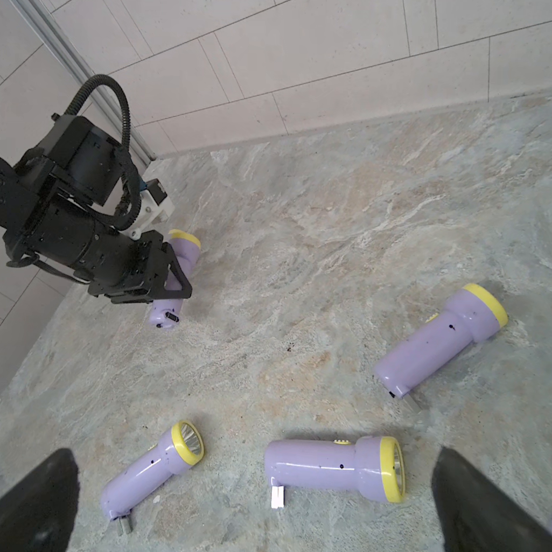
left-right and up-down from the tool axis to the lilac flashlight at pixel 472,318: right by 0.200 m, then down by 0.104 m
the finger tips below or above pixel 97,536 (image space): above
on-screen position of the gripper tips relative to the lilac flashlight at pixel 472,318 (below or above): below
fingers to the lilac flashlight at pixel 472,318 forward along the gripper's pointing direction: 0.210 m
